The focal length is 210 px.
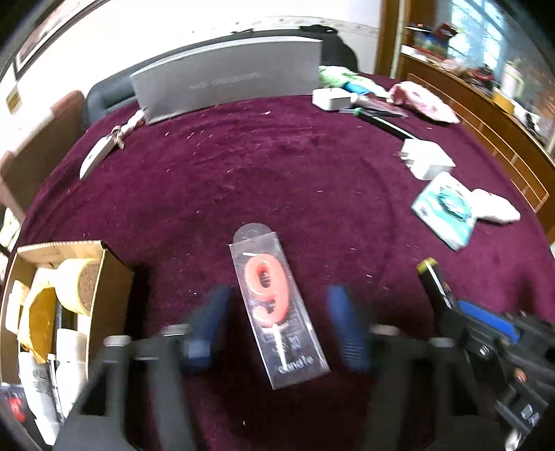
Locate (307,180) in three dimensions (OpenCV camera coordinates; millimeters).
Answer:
(24, -46, 173)

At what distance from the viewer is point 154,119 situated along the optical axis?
26.0cm

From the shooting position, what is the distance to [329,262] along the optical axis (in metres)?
0.13

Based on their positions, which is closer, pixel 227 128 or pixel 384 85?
pixel 227 128

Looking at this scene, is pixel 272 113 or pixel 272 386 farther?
pixel 272 113

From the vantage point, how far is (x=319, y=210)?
15.5 centimetres

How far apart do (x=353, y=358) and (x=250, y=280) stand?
69 mm

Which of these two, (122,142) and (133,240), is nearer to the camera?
(133,240)

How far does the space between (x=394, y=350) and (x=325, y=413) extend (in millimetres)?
58

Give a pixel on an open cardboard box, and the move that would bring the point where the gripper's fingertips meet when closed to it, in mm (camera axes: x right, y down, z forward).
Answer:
(114, 274), offset (-102, -10, -28)

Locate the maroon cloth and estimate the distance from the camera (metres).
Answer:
[278,167], 0.184 metres

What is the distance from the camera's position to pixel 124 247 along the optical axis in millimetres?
141

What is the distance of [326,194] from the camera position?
0.538ft

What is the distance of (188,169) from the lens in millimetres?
189

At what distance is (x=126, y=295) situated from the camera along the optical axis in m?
0.11

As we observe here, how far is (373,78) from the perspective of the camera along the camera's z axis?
376 mm

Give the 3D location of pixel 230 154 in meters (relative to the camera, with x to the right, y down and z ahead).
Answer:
(-0.048, -0.081, 0.199)

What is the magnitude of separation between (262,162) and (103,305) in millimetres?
172

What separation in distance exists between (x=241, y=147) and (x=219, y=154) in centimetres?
2.5
